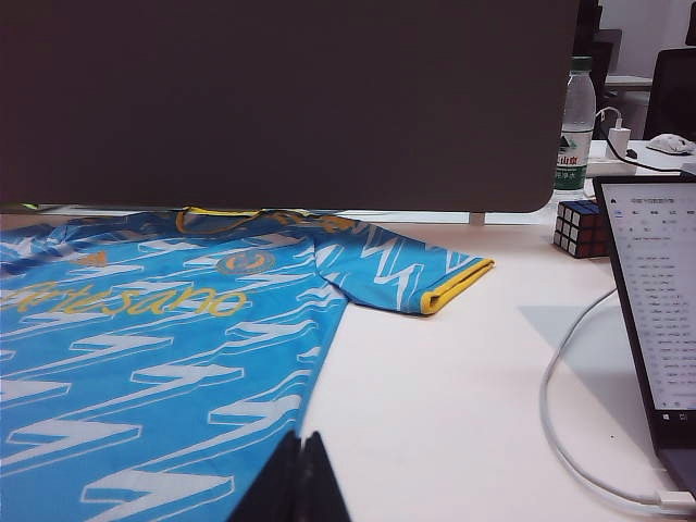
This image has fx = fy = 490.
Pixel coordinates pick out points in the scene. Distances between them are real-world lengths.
How far is pixel (446, 154) away from pixel (558, 300)? No need to be exact. Write numbers in words.
Twenty-six centimetres.
